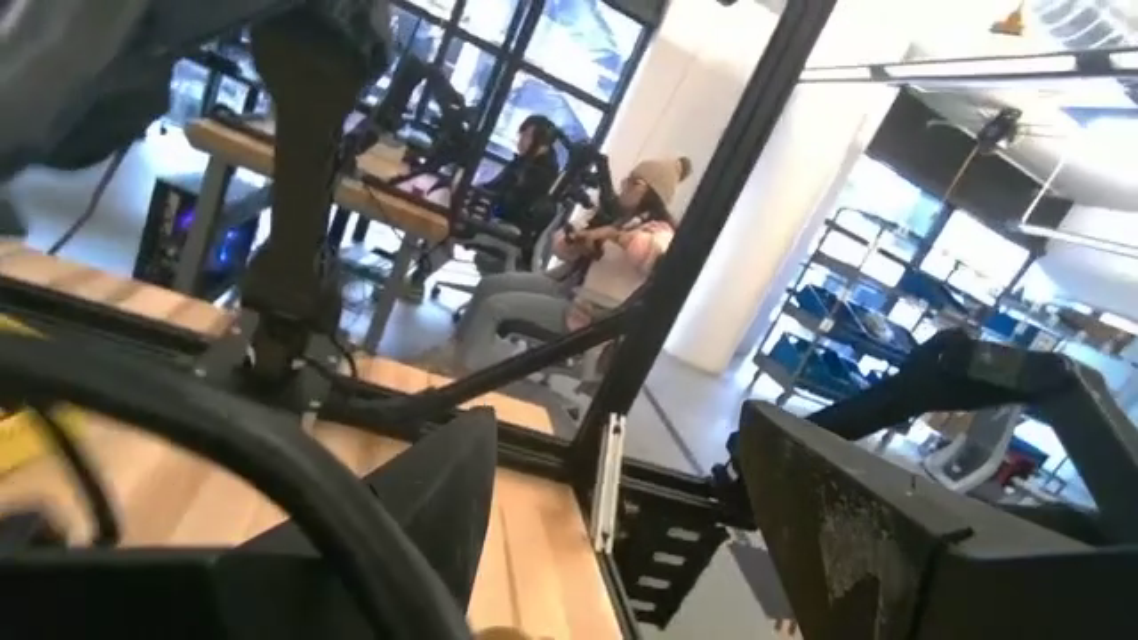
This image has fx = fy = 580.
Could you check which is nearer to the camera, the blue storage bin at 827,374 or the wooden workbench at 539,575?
wooden workbench

